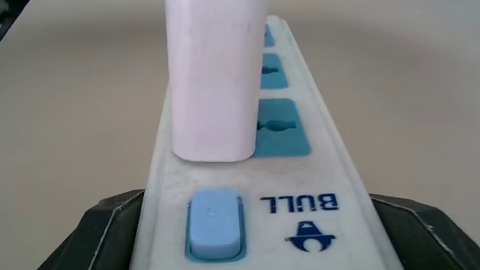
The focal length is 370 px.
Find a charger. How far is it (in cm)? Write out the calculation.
Pixel: (213, 52)
Edge pixels: (168, 53), (263, 56)
Apparent span = sqrt((263 - 168)^2 + (56 - 53)^2) = 95 px
Real span ≈ 2.1 cm
Distance = focal length * real span / apparent span = 370 * 2.1 / 95 = 8.2 cm
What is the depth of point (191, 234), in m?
0.072
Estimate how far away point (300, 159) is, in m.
0.095
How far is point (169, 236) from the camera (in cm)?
7.6
